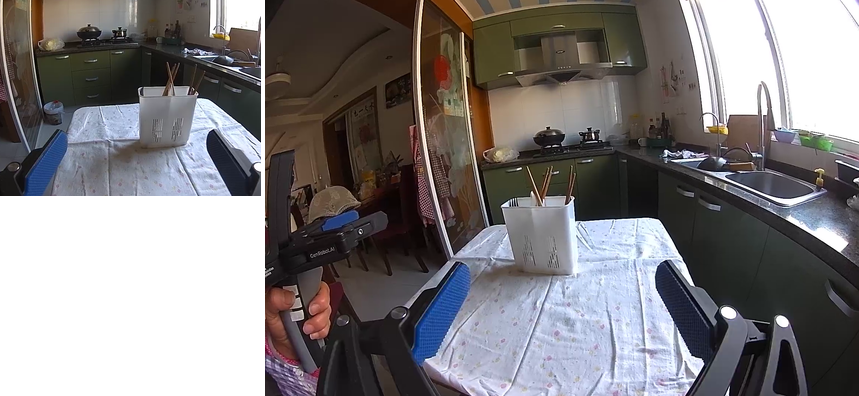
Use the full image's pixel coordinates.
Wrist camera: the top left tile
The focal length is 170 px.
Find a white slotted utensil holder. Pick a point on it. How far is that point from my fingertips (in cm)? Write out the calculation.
Where the fingertips would meet: at (136, 128), depth ≈ 13.1 cm
White slotted utensil holder: at (167, 117), depth ≈ 40.9 cm
Forward = object depth − fingertip depth = 40.9 − 13.1 = 27.8 cm
Right of the fingertips ≈ 7.6 cm
Down from the fingertips ≈ 4.7 cm
Total distance = √(forward² + right² + down²) = √(27.8² + 7.6² + 4.7²) = 29.2 cm
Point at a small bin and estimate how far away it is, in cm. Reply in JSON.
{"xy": [53, 113], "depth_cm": 172.0}
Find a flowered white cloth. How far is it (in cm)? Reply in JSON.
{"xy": [138, 191], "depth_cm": 30.7}
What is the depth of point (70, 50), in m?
1.80
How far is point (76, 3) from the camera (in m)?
2.13
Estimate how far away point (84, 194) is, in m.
0.29
